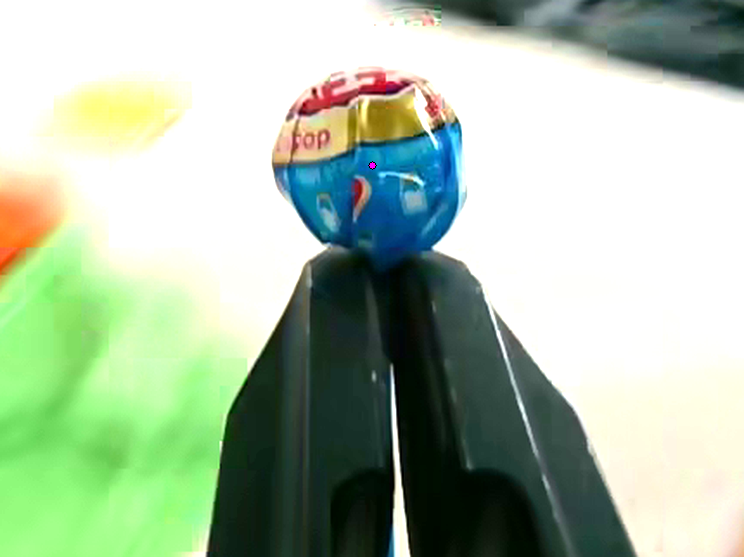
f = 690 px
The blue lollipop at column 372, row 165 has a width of 26mm.
